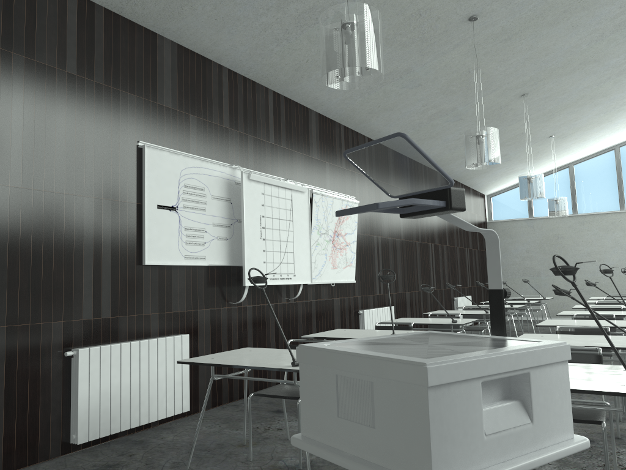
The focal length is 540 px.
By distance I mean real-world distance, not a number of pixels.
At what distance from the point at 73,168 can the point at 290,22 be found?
2.44 metres

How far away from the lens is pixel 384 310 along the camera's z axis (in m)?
7.96

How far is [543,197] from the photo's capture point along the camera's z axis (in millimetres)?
7970

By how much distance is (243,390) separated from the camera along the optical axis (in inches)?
206

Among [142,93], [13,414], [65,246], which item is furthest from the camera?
[142,93]

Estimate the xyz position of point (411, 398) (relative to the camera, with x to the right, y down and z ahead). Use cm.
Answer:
(22, 36, 121)

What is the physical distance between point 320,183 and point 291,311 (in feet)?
5.62

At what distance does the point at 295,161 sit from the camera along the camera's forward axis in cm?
637

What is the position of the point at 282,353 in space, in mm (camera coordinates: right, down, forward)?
(-195, 762, 3494)

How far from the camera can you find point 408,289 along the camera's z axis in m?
9.06

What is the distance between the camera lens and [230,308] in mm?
5153

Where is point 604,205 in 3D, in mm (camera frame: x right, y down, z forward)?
(6988, -711, 13005)

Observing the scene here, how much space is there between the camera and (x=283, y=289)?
233 inches

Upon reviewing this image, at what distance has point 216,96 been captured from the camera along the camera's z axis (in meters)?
5.25

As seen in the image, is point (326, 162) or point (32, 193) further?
point (326, 162)

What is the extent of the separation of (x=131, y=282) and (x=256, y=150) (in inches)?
84.8

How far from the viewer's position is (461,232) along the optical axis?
1204cm

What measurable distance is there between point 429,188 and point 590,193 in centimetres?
1333

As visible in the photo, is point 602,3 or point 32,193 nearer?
point 32,193

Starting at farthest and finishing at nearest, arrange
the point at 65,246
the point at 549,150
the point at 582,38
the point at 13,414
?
the point at 549,150
the point at 582,38
the point at 65,246
the point at 13,414

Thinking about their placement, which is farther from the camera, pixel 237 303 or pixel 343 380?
pixel 237 303

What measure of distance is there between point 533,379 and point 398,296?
24.2 feet

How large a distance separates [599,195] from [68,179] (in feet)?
41.6
